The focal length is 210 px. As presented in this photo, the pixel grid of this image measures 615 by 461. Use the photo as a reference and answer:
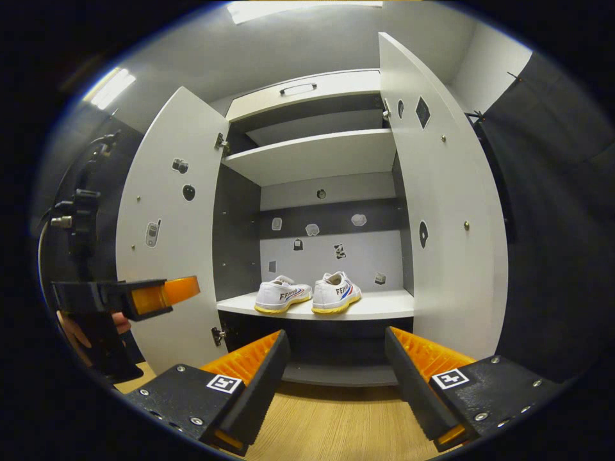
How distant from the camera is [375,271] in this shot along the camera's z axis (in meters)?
0.609

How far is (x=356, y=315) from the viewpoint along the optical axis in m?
0.360

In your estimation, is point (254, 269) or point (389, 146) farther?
point (254, 269)

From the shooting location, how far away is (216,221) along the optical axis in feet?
1.710

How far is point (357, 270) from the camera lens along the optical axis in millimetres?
626

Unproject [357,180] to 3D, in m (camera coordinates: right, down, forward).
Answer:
(0.169, -0.197, 0.674)

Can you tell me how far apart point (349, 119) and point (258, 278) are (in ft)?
2.299

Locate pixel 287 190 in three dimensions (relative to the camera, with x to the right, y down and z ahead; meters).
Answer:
(-0.075, -0.168, 0.746)

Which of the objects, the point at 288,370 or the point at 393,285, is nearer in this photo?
the point at 288,370

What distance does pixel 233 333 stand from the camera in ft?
1.601

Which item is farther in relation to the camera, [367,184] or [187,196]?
[367,184]

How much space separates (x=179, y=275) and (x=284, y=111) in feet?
1.958

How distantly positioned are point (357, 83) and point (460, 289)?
660 mm

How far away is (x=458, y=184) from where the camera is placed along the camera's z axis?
0.465 feet

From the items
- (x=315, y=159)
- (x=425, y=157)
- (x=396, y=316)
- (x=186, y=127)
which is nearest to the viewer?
(x=425, y=157)

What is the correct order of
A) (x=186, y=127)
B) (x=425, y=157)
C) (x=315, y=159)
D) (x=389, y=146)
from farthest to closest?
(x=315, y=159) > (x=389, y=146) > (x=186, y=127) > (x=425, y=157)

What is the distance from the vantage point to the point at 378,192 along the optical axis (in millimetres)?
644

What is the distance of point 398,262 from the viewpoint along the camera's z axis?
0.591m

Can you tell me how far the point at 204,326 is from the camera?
0.392 m

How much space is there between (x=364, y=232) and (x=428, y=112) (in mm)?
503

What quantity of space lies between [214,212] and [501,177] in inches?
46.69

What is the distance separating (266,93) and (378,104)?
1.250ft

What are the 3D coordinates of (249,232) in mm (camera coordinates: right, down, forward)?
(-199, 8, 680)
